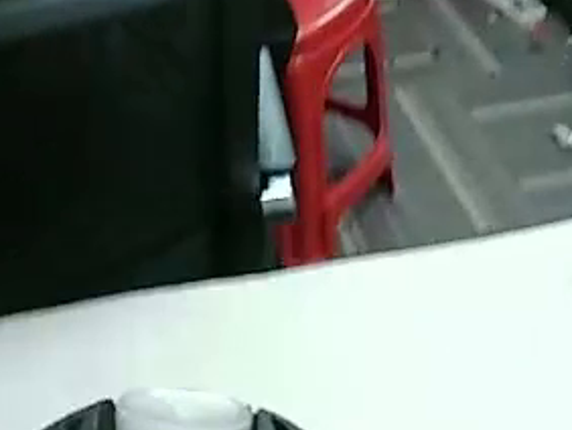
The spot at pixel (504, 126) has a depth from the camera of 1849 mm.
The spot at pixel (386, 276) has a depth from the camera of 556 mm.
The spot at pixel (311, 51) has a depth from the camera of 1356 mm.
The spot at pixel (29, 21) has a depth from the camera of 491 mm.
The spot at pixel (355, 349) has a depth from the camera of 516 mm.
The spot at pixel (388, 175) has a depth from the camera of 1728 mm.
